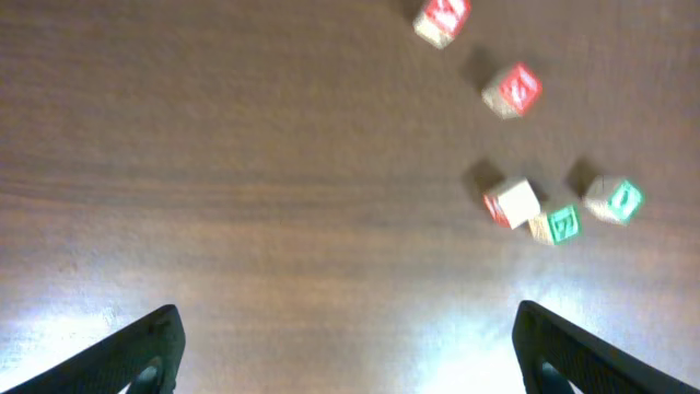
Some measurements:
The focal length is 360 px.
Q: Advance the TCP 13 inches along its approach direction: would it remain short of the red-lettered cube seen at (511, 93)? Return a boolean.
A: false
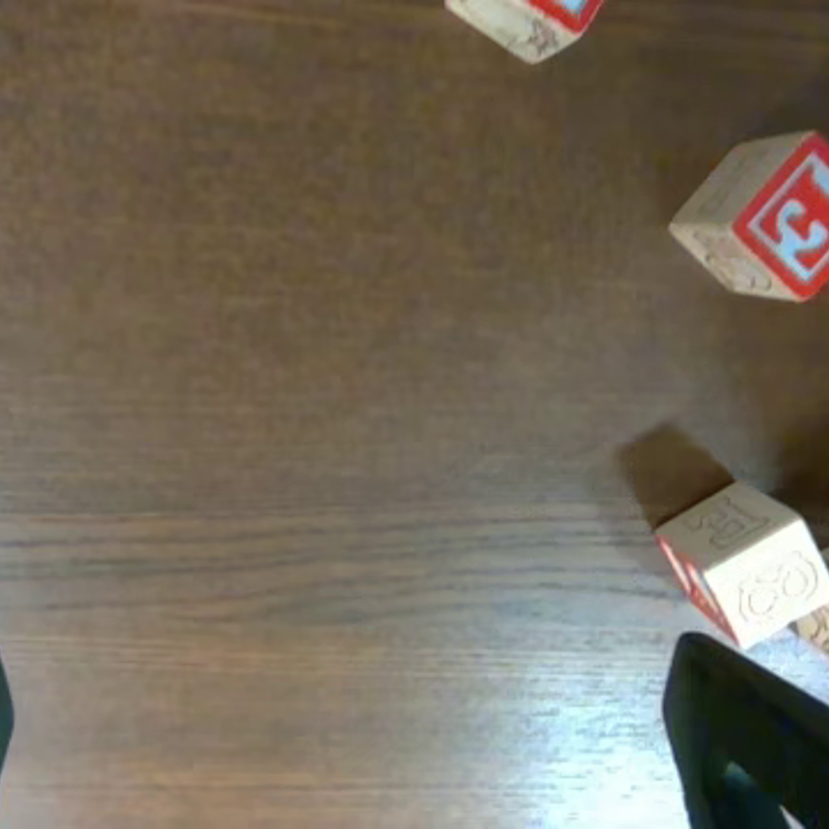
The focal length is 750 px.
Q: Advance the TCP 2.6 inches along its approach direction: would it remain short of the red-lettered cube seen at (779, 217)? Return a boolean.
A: true
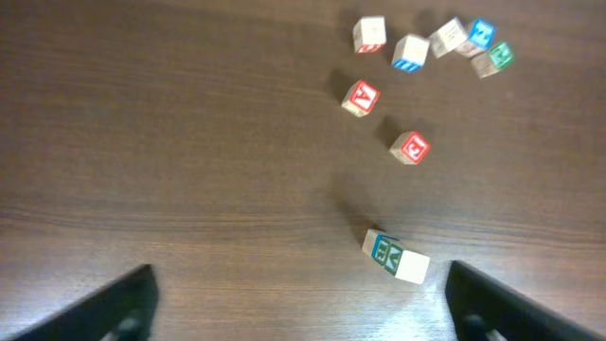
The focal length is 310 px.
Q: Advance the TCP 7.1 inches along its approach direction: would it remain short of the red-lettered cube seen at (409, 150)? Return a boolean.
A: true
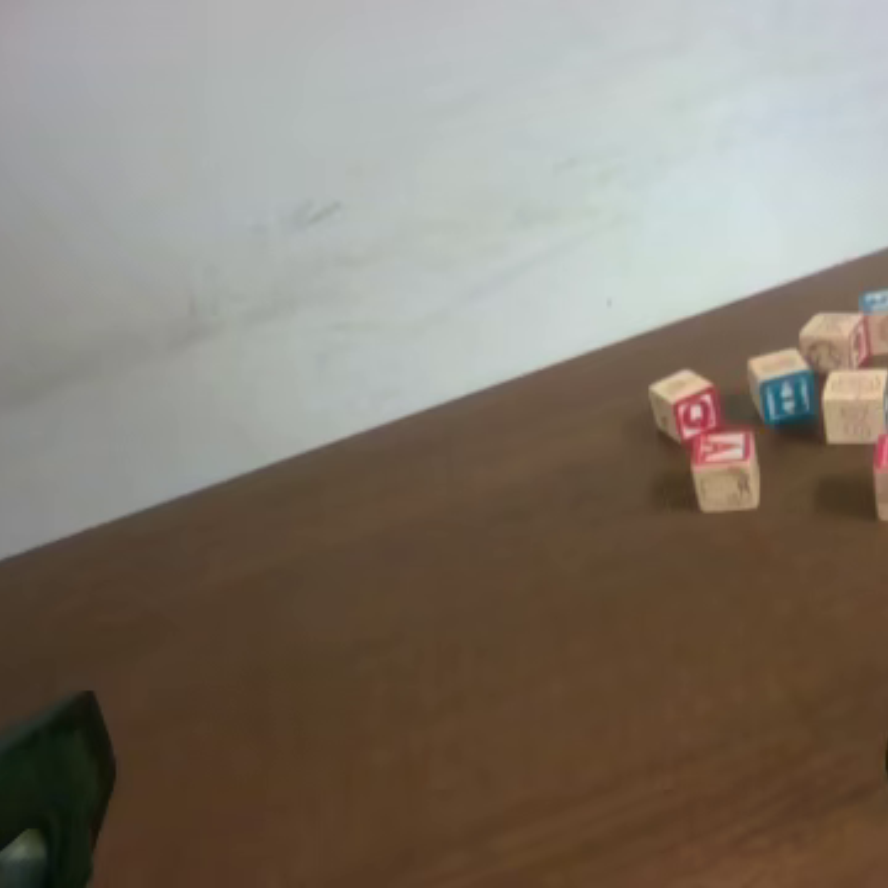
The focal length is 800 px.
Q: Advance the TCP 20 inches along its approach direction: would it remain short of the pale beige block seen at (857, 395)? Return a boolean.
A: false
